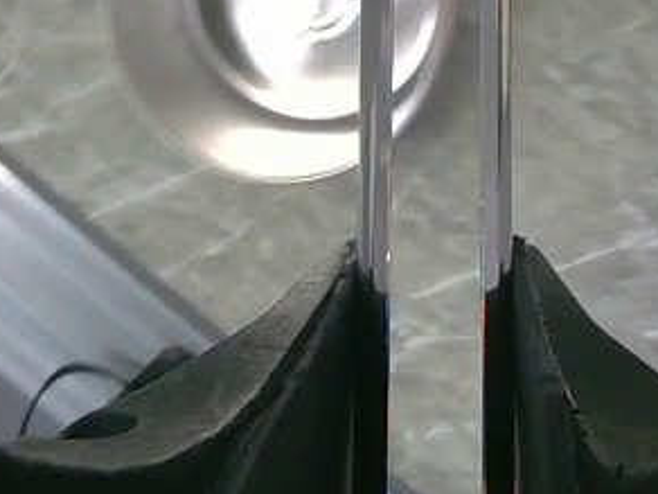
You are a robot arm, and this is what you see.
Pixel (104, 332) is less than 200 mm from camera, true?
No.

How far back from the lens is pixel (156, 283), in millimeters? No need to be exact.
Approximately 425 mm.

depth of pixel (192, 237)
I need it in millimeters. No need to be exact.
It's about 411 mm away.

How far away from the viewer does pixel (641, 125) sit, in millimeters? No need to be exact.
I'd estimate 341 mm.

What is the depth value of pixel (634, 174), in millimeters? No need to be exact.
It's 350 mm away.

